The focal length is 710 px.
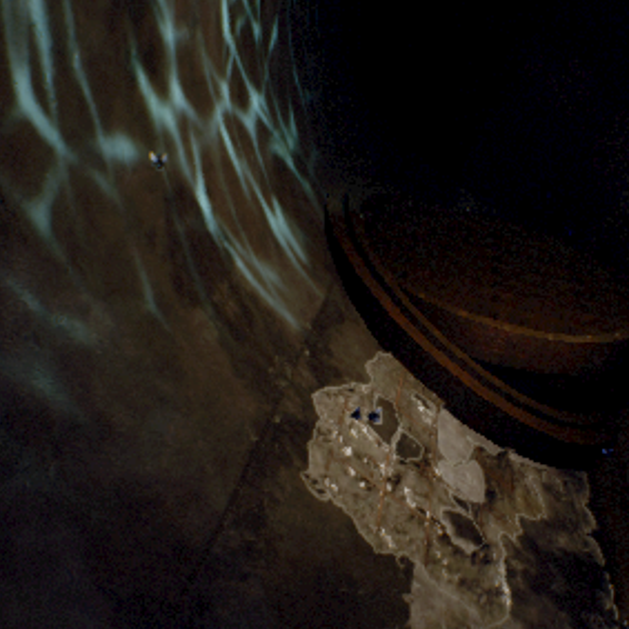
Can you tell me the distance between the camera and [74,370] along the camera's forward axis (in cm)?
245

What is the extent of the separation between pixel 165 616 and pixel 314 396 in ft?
5.27

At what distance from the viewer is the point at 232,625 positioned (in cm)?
253

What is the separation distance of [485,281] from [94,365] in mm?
3834

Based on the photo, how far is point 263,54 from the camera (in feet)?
16.3

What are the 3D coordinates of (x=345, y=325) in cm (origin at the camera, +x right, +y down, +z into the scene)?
(22, 10, 463)

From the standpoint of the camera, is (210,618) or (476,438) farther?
(476,438)

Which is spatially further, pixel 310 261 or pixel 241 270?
pixel 310 261

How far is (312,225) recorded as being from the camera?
16.8 feet

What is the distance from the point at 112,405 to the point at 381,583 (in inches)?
56.3

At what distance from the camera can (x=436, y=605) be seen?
10.4 feet

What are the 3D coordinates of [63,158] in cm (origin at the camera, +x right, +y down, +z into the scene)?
(-82, -50, 262)

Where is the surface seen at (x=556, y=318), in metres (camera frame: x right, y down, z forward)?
(1.90, 0.05, 5.39)

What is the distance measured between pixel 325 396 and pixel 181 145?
1.43 m

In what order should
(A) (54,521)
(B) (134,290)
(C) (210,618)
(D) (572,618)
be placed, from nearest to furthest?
(A) (54,521) → (C) (210,618) → (B) (134,290) → (D) (572,618)

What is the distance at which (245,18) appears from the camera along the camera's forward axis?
15.0ft

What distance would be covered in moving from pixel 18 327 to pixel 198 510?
2.97 ft

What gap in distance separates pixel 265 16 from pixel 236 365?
2.65 m

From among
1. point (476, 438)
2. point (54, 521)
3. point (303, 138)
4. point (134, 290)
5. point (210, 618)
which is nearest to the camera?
point (54, 521)

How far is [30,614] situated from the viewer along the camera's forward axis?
6.98 ft

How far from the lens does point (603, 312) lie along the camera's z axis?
5594mm

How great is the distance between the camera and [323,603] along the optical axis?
2.78 meters

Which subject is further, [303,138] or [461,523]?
[303,138]
